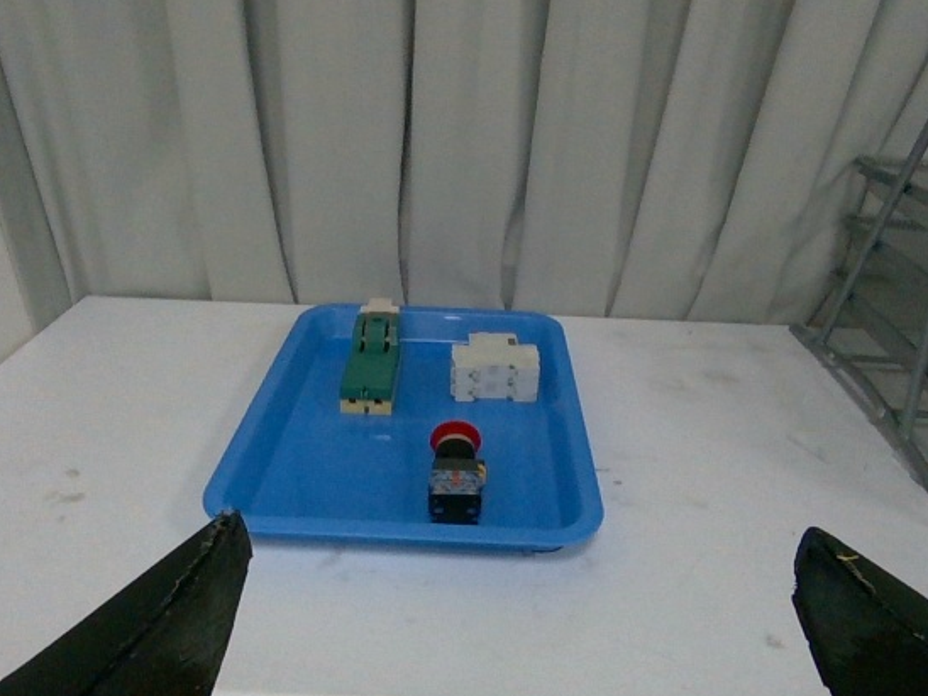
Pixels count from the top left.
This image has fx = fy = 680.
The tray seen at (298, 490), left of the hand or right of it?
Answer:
left
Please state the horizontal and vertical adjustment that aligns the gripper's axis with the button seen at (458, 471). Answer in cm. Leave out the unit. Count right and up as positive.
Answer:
-0.3, -21.8
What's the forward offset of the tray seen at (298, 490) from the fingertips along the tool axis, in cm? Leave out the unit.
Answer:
31.8
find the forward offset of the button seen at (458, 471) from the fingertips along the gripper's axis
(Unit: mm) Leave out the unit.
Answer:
294
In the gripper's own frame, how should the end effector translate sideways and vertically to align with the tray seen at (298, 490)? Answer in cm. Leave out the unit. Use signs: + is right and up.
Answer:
-12.1, -25.4
